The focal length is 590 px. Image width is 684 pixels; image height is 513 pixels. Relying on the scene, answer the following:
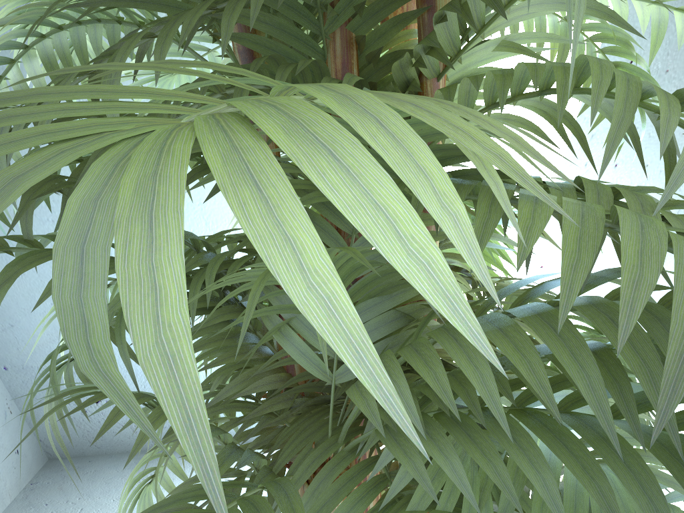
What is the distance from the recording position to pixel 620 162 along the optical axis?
5.58 ft

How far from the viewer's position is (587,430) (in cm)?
30

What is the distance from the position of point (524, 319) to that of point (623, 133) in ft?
0.40

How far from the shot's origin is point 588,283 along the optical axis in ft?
1.06

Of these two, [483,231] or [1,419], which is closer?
[483,231]

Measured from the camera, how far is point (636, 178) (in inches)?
68.9

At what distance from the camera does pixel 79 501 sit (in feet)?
6.66

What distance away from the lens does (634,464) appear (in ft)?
0.90

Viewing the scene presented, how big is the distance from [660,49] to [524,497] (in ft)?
4.77

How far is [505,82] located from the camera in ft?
1.24

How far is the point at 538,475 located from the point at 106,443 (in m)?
2.40

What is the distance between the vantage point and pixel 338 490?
41 cm

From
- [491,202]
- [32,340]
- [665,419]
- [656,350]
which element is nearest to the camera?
[665,419]

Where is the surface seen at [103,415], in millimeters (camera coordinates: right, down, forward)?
(-900, 600, 2232)

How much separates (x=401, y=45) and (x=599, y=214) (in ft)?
1.17

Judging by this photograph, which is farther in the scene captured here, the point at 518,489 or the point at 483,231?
the point at 518,489

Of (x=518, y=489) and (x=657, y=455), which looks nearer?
(x=657, y=455)

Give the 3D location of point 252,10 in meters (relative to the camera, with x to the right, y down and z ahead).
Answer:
(-0.06, -0.16, 0.38)

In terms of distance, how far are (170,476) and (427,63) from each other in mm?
2095

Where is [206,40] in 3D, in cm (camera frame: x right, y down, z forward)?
(-17, -27, 74)

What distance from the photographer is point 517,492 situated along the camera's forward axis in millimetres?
372

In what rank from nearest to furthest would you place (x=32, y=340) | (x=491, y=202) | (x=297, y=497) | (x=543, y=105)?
(x=491, y=202), (x=297, y=497), (x=543, y=105), (x=32, y=340)

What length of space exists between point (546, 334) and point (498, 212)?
6 cm
